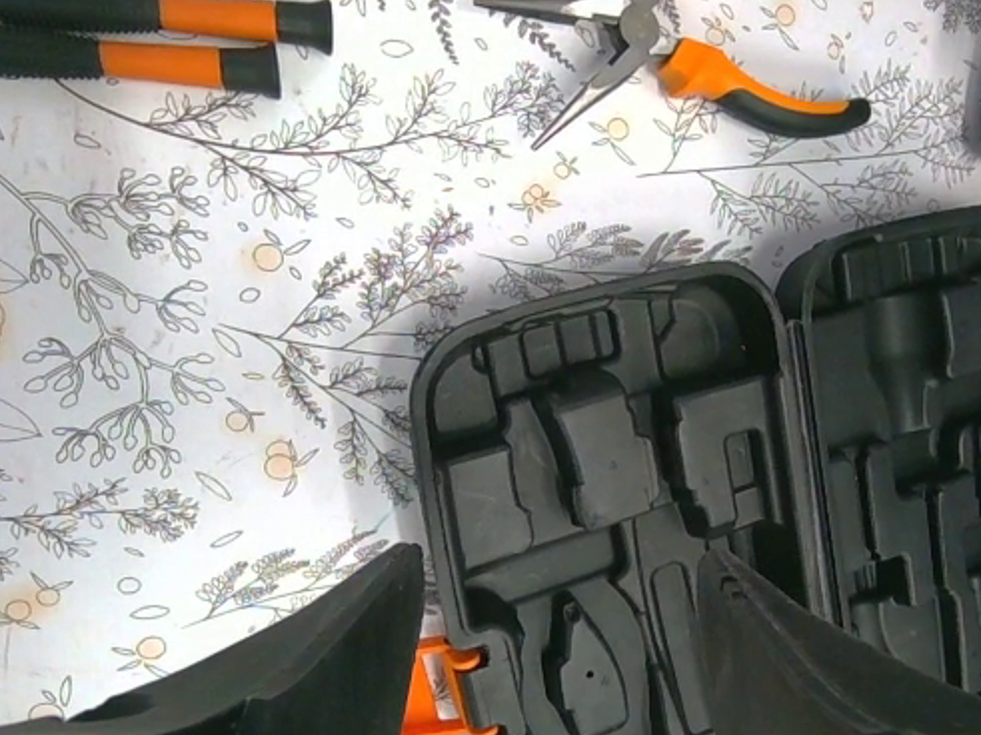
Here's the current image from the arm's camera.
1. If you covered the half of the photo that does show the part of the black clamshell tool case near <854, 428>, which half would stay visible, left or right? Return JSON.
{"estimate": "left"}
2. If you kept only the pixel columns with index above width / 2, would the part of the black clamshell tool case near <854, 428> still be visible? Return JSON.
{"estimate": "yes"}
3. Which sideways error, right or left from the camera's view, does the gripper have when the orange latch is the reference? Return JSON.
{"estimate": "right"}
